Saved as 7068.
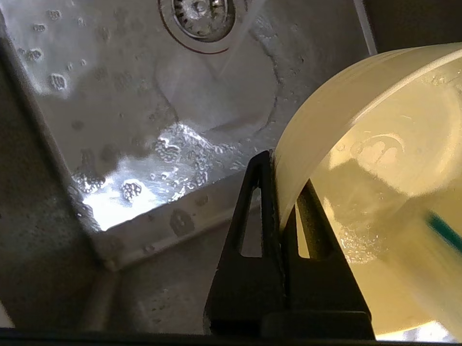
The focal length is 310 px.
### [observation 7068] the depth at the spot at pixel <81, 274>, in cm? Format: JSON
{"estimate_cm": 30.8}

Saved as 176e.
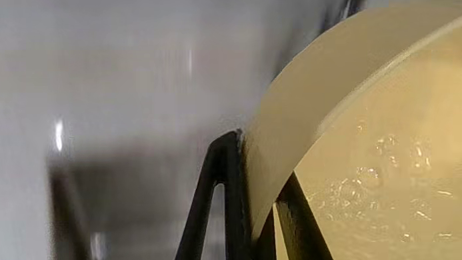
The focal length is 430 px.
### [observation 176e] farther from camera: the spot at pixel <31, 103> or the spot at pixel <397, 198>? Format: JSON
{"estimate": "spot at pixel <31, 103>"}

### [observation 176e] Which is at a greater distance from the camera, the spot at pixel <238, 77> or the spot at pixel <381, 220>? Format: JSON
{"estimate": "spot at pixel <238, 77>"}

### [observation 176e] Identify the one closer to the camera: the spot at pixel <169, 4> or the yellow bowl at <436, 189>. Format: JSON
{"estimate": "yellow bowl at <436, 189>"}

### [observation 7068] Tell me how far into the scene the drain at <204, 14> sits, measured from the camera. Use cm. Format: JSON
{"estimate_cm": 41.1}

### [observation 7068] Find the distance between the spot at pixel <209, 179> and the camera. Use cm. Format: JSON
{"estimate_cm": 41.6}

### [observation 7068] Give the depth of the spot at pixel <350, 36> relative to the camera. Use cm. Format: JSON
{"estimate_cm": 46.8}

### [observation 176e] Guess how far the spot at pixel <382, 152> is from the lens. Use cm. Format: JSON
{"estimate_cm": 16.6}

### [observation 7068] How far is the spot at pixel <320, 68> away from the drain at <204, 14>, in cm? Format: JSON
{"estimate_cm": 18.1}

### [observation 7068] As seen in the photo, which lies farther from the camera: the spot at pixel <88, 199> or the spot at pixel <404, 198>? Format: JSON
{"estimate": "spot at pixel <88, 199>"}

